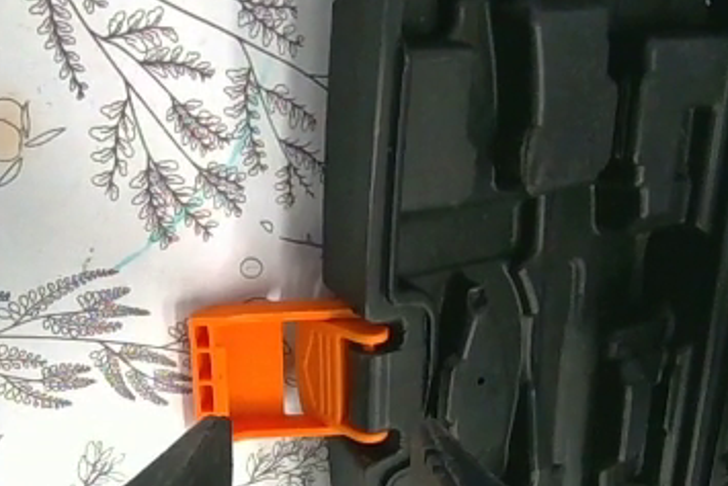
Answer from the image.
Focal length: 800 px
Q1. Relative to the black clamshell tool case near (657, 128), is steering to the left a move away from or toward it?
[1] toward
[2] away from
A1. 2

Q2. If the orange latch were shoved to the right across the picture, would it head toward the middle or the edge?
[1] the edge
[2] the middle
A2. 2

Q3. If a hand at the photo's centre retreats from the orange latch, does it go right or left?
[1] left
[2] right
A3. 2

